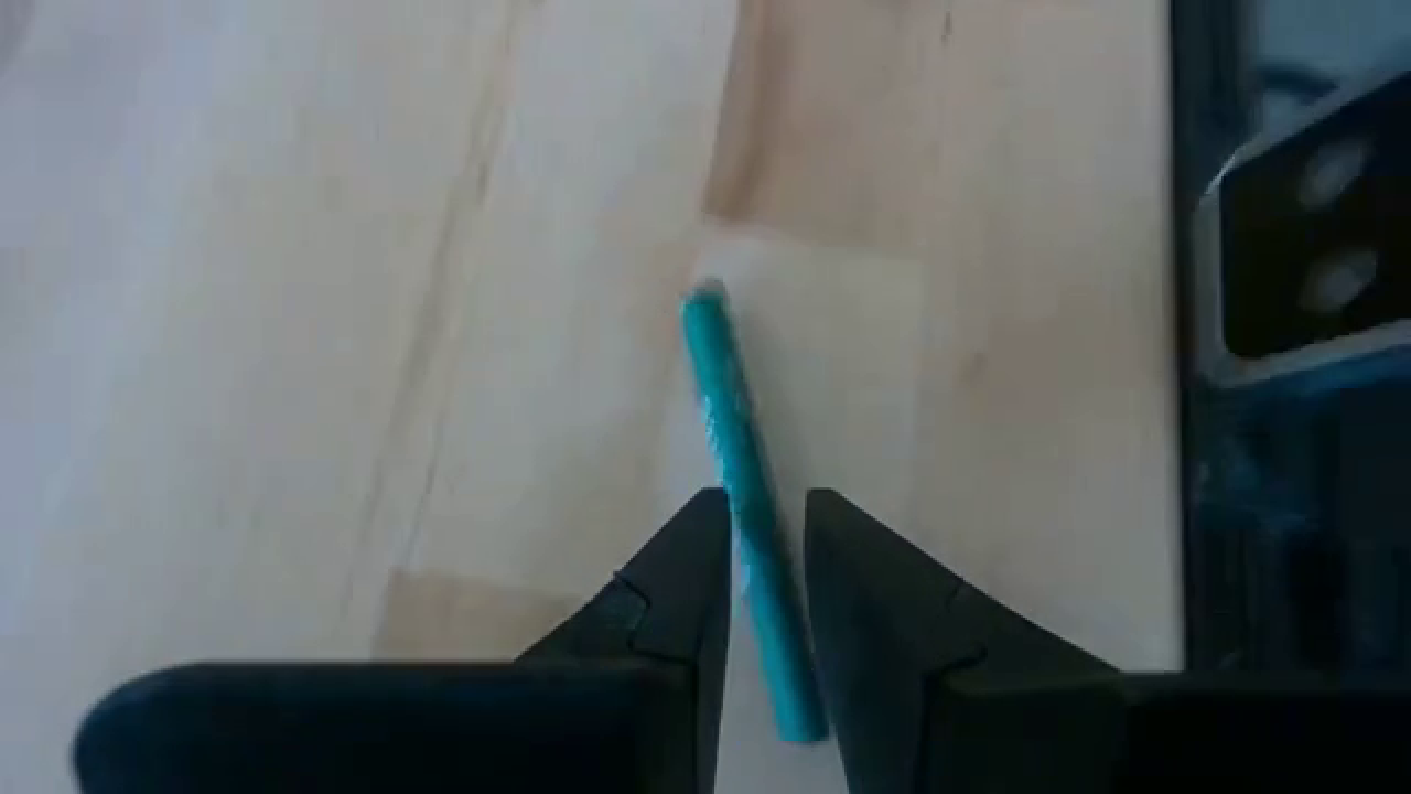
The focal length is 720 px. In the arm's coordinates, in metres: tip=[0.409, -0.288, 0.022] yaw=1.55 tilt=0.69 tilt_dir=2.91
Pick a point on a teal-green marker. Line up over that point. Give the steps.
Teal-green marker: pixel (739, 451)
Where the gripper would land: (759, 537)
Error right in the image ≈ -0.003 m
Error up in the image ≈ 0.015 m
Image right, in the arm's axes = (cos(yaw), sin(yaw)) = (cos(1.55), sin(1.55)) = (0.021, 1.000)
Image up, in the arm's axes = (-sin(yaw), cos(yaw)) = (-1.000, 0.021)
Move = error right · image right + error up · image up = -0.003 · (0.021, 1.000) + 0.015 · (-1.000, 0.021) = (-0.015, -0.003) m
Goal = tip + move = (0.409, -0.288) + (-0.015, -0.003) = (0.394, -0.291) m
Length of the move = √((-0.015)² + (-0.003)²) = 0.015 m
Lined up before moving (within 0.02 m)? 0.015 < 0.02, so yes
